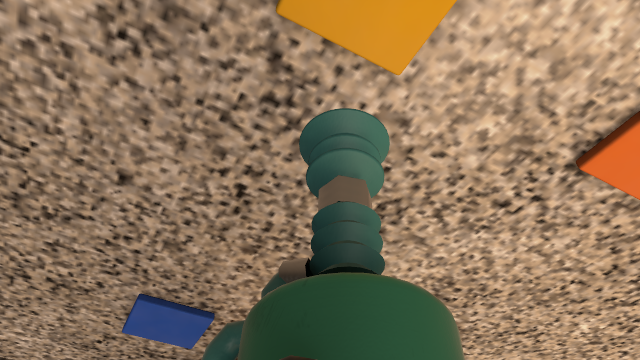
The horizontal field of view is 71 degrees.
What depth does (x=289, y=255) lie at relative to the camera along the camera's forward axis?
1.150 ft

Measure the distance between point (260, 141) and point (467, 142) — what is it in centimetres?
12.4

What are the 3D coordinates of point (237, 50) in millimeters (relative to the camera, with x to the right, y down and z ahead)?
(-42, -66, 229)

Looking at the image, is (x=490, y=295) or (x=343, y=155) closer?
(x=343, y=155)

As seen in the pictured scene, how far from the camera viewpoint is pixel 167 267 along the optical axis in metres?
0.366

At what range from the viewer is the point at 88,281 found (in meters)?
0.383

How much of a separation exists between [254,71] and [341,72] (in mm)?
46

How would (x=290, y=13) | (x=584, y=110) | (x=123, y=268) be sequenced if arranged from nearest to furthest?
1. (x=290, y=13)
2. (x=584, y=110)
3. (x=123, y=268)

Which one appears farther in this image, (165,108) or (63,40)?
(165,108)

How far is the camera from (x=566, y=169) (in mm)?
281

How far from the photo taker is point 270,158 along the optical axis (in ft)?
0.918

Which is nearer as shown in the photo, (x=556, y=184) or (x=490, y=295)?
(x=556, y=184)

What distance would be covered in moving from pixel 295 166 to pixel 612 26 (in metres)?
0.182

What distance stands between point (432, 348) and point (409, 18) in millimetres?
174

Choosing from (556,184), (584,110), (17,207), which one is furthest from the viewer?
(17,207)

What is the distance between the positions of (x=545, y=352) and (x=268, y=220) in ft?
1.091

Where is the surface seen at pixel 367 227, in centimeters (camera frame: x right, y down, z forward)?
(1.0, 1.0, 9.5)

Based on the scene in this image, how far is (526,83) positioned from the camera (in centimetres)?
23.8

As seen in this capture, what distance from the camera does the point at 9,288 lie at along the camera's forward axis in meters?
0.394

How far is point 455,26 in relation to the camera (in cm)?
21.7

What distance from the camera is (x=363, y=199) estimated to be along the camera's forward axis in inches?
4.05

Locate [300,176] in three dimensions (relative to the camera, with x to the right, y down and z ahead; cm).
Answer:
(-1.3, -0.2, 29.0)

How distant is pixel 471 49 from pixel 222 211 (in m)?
0.192
